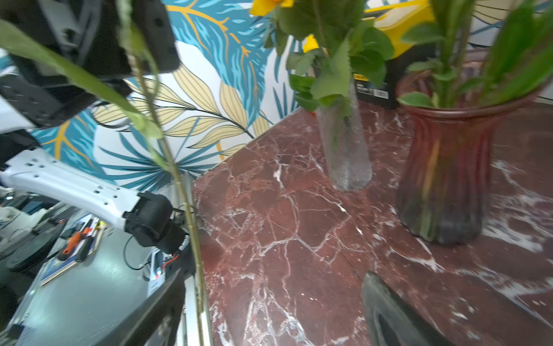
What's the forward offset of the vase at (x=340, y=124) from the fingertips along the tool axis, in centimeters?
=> 25.5 cm
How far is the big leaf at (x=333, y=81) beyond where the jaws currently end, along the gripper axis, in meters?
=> 0.149 m
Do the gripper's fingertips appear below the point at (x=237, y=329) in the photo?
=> No
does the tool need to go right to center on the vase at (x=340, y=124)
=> Yes
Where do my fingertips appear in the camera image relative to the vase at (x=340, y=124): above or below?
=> Below
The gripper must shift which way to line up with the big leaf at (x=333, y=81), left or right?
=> Right
